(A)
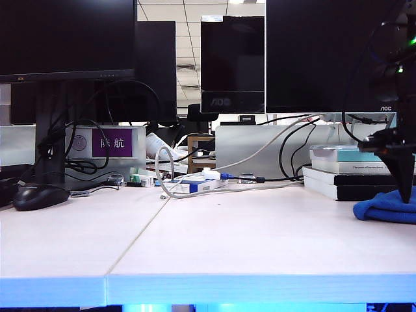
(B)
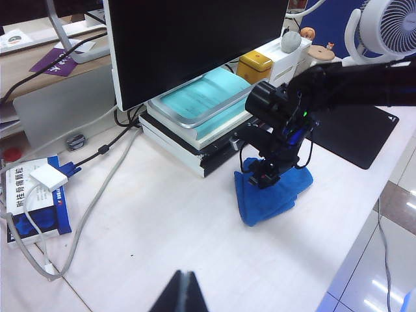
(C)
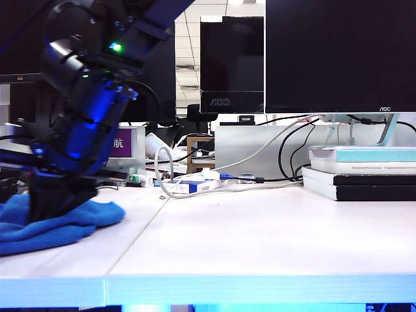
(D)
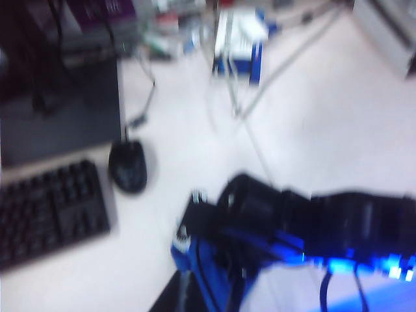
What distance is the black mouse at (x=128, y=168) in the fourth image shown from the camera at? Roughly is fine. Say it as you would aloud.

Fifty centimetres

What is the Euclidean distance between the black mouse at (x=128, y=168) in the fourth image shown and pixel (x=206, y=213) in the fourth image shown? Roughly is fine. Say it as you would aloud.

Twenty centimetres

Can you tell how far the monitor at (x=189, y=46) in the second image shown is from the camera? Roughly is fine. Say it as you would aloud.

Fifty-five centimetres

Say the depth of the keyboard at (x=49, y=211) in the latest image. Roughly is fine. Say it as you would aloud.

Forty-seven centimetres

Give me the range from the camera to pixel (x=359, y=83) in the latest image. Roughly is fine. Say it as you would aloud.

Fifty-eight centimetres

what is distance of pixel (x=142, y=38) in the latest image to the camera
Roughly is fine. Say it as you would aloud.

Sixty-four centimetres

